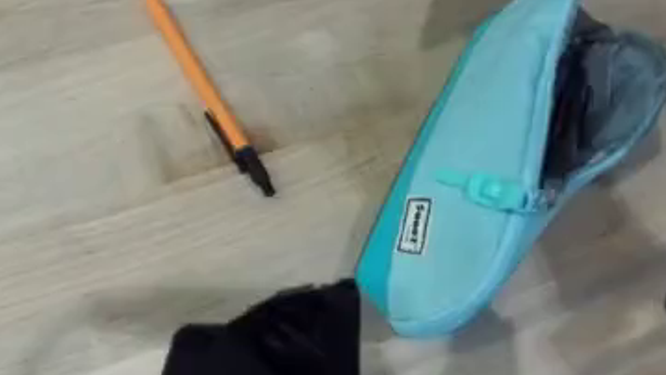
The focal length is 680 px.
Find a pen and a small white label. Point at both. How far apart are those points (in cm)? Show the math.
Pen: at (223, 121), depth ≈ 40.8 cm
Small white label: at (416, 219), depth ≈ 38.5 cm
Offset in the image plane ≈ 13.0 cm
Depth offset = 40.8 - 38.5 = 2.3 cm
Distance = √(offset in the image plane² + depth offset²) = √(13.0² + 2.3²) = 13.2 cm
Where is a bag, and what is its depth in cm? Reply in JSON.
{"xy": [548, 104], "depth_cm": 35.7}
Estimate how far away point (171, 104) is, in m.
0.412
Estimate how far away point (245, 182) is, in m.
0.414
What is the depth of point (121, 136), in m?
0.403
